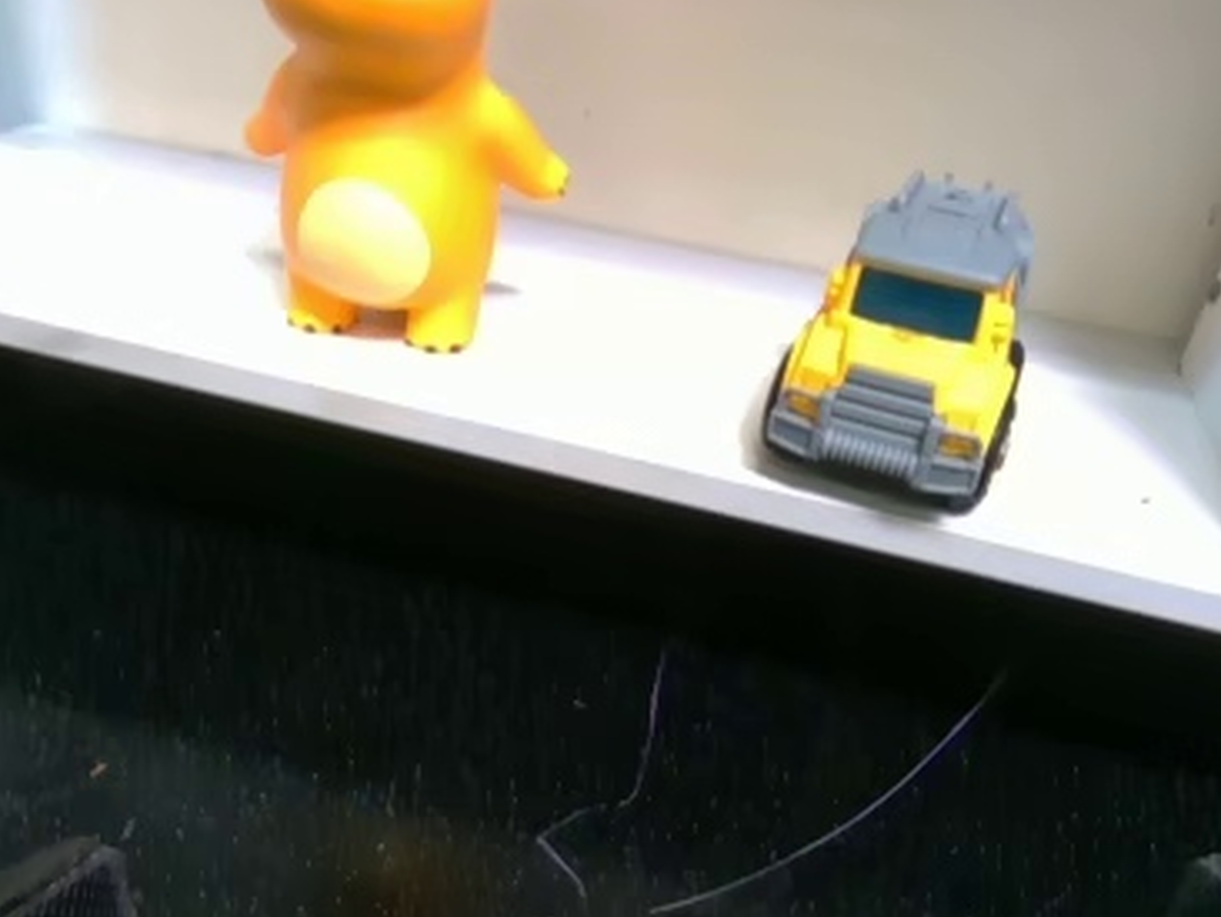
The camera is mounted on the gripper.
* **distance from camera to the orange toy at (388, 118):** 0.303 m
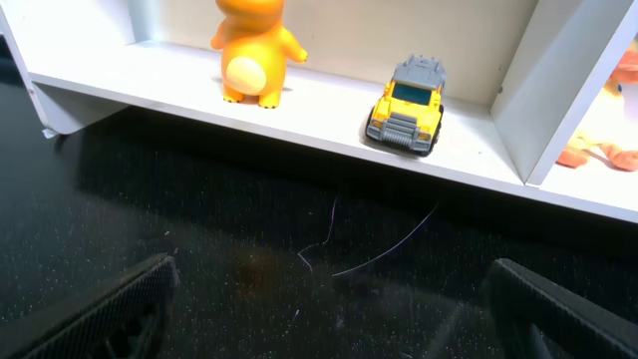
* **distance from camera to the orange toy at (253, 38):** 0.303 m
